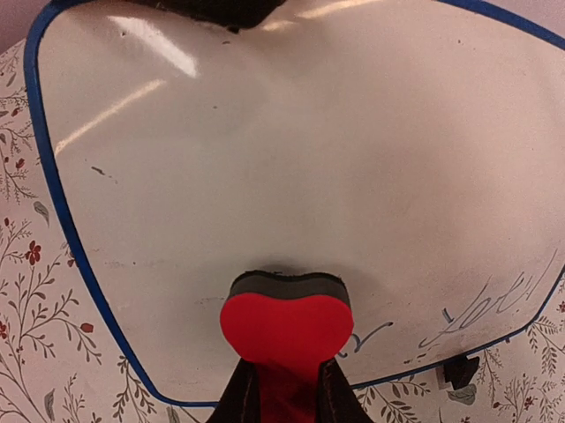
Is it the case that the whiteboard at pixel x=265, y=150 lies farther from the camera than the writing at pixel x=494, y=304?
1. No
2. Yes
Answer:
1.
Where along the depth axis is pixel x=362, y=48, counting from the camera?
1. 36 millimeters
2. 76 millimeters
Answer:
2.
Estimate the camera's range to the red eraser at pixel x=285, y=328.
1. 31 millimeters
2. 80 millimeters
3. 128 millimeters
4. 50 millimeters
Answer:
2.
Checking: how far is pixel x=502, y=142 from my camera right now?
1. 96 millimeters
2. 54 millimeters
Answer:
1.
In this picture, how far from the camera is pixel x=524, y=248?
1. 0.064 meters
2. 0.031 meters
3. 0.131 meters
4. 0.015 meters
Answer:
3.
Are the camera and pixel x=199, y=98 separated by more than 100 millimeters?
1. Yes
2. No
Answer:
2.
